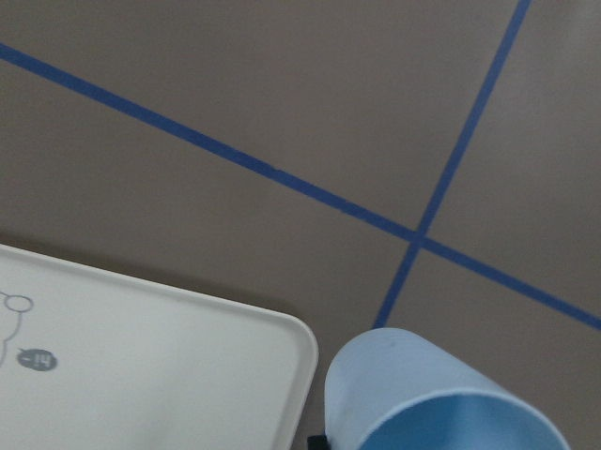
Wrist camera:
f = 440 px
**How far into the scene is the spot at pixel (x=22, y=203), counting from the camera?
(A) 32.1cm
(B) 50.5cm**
A

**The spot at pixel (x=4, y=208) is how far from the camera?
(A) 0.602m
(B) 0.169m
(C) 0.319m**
C

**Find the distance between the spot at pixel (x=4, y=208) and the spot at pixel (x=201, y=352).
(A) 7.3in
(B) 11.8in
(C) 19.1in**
A

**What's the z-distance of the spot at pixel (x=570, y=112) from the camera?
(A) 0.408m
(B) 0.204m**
A

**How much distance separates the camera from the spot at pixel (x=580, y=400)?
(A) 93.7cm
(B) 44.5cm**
B

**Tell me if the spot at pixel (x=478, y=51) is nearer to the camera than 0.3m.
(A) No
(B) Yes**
A

